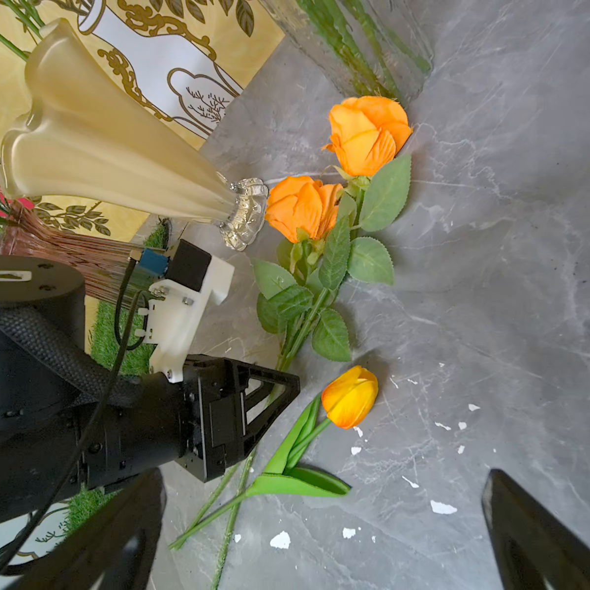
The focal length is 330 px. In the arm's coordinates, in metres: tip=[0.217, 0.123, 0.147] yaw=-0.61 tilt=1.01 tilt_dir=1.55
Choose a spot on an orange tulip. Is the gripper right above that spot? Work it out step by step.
Orange tulip: at (348, 398)
Going straight down, the gripper lands at: (482, 449)
Offset right in the image ~ -0.079 m
Offset up in the image ~ 0.027 m
Image right, in the arm's axes = (cos(yaw), sin(yaw)) = (cos(-0.61), sin(-0.61)) = (0.820, -0.573)
Image up, in the arm's axes = (-sin(yaw), cos(yaw)) = (0.573, 0.820)
Move = offset right * image right + offset up * image up = -0.079 * (0.820, -0.573) + 0.027 * (0.573, 0.820) = (-0.049, 0.067) m
Target = tip + move = (0.217, 0.123) + (-0.049, 0.067) = (0.168, 0.190) m
Distance to move = sqrt((-0.049)**2 + 0.067**2) = 0.083 m
Lined up (within 0.02 m)? 0.083 >= 0.02, so no
